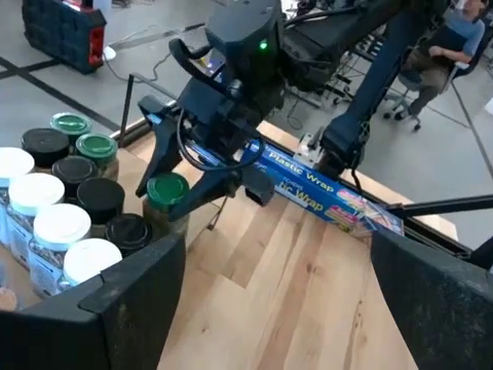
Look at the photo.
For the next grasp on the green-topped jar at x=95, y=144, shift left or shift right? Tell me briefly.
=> My answer: left.
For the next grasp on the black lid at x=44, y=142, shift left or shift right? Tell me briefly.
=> My answer: left.
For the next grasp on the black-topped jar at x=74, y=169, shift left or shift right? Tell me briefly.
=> My answer: left.
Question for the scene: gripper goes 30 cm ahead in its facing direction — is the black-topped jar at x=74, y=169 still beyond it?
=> no
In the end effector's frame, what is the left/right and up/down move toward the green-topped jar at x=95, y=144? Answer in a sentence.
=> It's 18.3 cm left and 2.8 cm down in the gripper's frame.
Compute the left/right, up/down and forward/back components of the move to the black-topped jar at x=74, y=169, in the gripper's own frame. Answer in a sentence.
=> In the tool frame, the offset from the fingertips to the black-topped jar at x=74, y=169 is 18.7 cm left, 4.3 cm down and 23.1 cm forward.
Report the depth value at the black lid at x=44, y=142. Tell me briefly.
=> Depth: 35.1 cm.
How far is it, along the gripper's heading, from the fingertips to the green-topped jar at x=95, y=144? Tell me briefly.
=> Around 27.7 cm to go.
